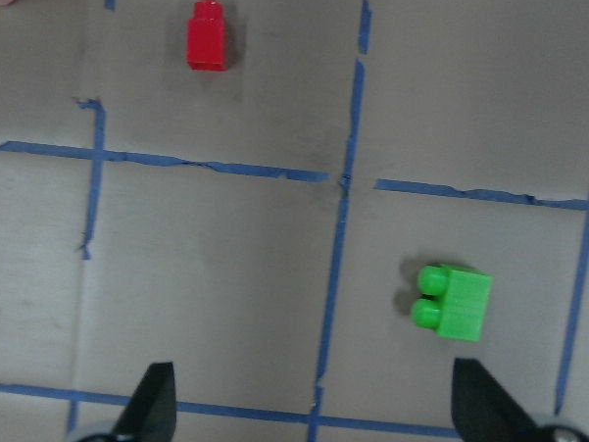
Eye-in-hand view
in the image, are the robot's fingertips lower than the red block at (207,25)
Yes.
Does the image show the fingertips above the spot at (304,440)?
Yes.
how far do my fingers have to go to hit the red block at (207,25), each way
Left by 7.3 centimetres, up by 18.7 centimetres, forward by 25.7 centimetres.
